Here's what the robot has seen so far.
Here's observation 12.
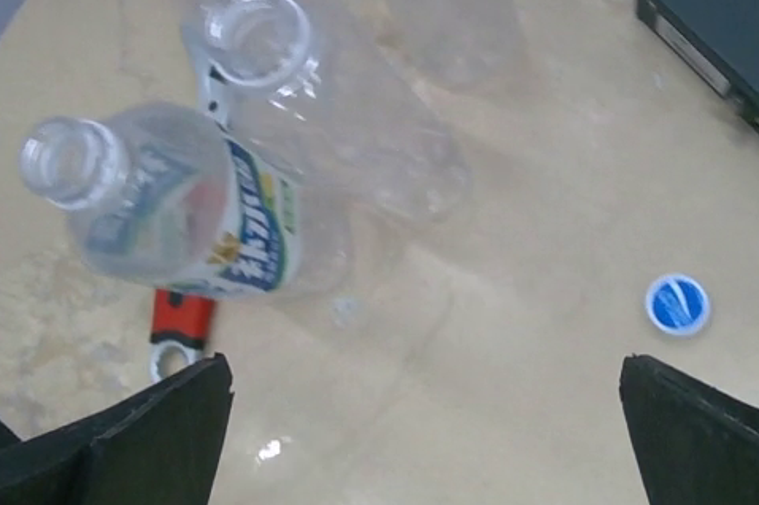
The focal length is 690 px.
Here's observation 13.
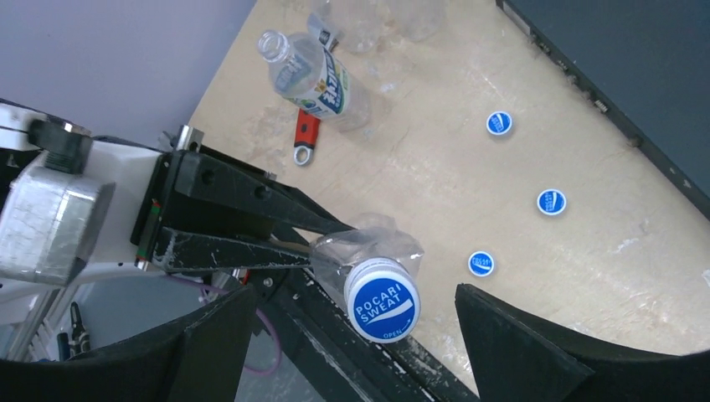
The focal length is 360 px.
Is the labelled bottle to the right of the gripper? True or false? false
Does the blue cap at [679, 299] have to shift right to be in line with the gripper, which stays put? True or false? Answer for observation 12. false
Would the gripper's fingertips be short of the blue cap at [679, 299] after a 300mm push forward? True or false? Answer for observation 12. false
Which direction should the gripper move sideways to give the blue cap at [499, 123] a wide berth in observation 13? left
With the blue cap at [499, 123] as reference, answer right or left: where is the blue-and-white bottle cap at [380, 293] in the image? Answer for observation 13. left
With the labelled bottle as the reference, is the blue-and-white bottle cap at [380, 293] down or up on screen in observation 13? down
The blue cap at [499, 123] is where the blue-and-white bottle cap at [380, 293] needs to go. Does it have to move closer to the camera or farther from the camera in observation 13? farther
